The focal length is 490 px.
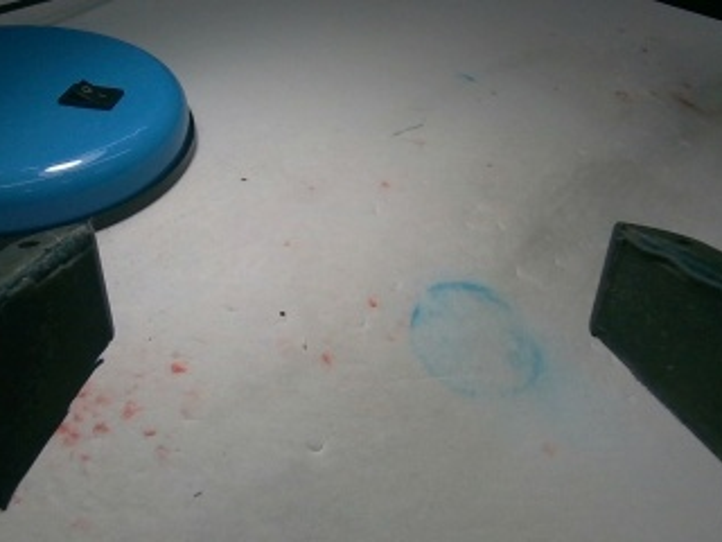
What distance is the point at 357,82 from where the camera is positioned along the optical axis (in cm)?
29.4

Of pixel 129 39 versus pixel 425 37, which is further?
pixel 425 37

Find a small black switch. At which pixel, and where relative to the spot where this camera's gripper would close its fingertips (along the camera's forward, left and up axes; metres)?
(91, 95), offset (0.084, 0.107, 0.067)

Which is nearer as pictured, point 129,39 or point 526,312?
point 526,312

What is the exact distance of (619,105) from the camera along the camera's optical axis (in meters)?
0.327

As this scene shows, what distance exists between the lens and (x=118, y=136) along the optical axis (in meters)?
0.182

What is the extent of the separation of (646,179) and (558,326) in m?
0.133

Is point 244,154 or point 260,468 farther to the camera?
point 244,154

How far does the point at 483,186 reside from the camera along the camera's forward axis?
0.782 feet

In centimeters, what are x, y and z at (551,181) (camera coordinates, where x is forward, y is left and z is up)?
(25.1, -9.5, 4.4)

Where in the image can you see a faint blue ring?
(474,339)

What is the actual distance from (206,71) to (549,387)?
24.1 centimetres

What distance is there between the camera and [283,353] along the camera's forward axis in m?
0.155

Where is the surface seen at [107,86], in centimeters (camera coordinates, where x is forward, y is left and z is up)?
(20.2, 10.9, 7.9)

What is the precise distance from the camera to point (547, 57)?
1.204ft

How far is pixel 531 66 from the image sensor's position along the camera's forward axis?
0.349 m

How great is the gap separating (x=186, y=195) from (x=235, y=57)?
13.3cm

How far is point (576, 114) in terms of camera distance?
30.9cm

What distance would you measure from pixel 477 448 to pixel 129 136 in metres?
0.166
